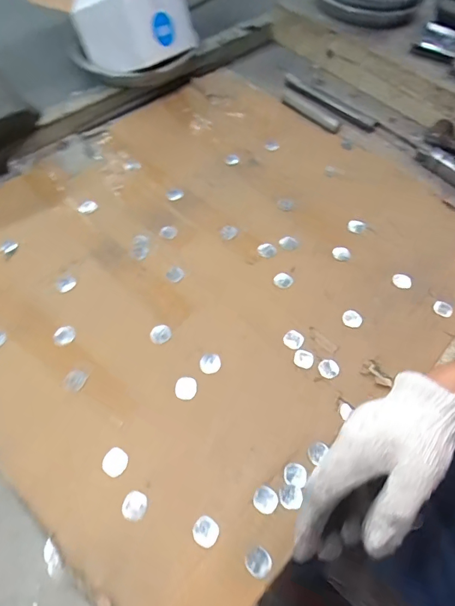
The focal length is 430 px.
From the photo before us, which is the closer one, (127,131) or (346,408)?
(346,408)

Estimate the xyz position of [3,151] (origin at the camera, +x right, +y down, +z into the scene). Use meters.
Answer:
(-0.330, -0.223, 0.632)

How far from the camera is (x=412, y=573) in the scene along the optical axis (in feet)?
1.387

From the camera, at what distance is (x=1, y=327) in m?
0.514

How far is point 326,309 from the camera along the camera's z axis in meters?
0.545

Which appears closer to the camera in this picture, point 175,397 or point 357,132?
point 175,397

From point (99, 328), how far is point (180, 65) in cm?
51.4

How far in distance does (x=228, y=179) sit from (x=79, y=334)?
325 millimetres

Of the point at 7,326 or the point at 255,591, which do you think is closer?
the point at 255,591

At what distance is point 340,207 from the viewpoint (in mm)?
634

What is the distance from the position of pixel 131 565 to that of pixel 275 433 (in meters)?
0.185

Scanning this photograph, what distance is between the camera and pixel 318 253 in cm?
59.0

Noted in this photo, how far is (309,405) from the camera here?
479 mm

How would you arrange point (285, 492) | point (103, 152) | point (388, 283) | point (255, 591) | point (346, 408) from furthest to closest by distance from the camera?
point (103, 152) > point (388, 283) > point (346, 408) > point (285, 492) > point (255, 591)

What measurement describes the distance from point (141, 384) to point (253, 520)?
183mm

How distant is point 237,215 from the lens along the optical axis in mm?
613

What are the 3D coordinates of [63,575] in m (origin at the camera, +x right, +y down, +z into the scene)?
(-0.147, 0.244, 0.385)

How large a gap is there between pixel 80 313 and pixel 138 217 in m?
0.171

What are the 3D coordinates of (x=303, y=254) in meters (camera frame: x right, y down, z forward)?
(0.103, -0.067, 0.587)

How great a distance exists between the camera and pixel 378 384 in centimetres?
49.0

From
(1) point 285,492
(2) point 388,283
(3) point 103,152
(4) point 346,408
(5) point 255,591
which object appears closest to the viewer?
(5) point 255,591

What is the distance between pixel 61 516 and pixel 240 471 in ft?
0.580

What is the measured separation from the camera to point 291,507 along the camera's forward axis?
41.9 cm
